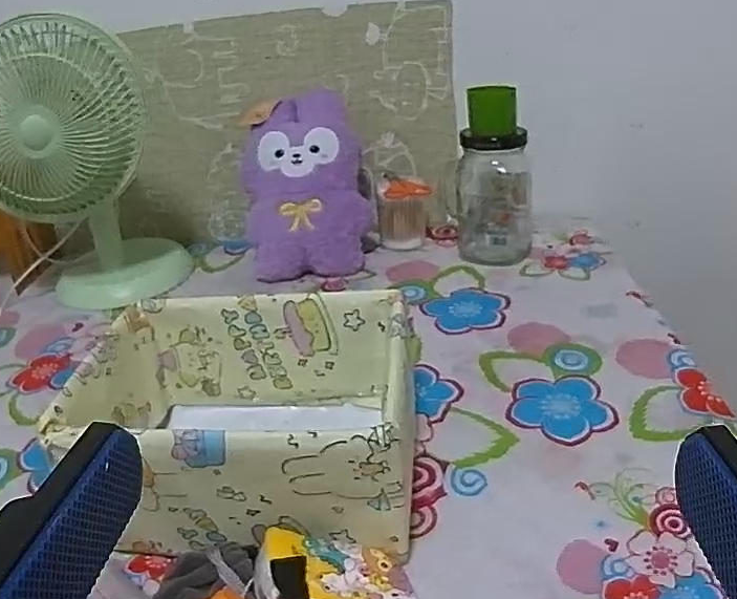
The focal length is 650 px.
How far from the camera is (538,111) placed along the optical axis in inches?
29.51

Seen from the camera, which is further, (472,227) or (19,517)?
(472,227)

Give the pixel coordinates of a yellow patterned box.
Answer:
(256, 430)

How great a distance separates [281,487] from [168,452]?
0.191 feet

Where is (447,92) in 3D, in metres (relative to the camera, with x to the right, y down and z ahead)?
(0.093, -0.247, 0.744)

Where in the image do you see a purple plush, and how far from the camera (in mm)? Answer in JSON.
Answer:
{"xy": [303, 189], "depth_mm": 676}

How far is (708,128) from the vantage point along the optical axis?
0.748 metres

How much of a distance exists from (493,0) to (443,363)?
1.468 feet

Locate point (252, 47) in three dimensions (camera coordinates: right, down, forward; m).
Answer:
(-0.143, -0.299, 0.724)

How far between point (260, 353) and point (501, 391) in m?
0.180

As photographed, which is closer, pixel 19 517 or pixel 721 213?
pixel 19 517

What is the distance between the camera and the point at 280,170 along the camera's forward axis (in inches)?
26.92

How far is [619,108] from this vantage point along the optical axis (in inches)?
29.28

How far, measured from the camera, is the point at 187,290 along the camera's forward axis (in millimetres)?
702

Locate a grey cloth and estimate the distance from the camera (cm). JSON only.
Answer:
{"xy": [198, 577], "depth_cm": 29.9}

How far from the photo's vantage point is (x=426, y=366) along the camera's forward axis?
0.517 m

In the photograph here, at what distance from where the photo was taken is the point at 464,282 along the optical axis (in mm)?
650

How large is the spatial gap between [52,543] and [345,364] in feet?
1.191

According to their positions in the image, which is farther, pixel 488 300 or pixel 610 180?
pixel 610 180

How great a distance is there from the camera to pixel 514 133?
2.068 feet
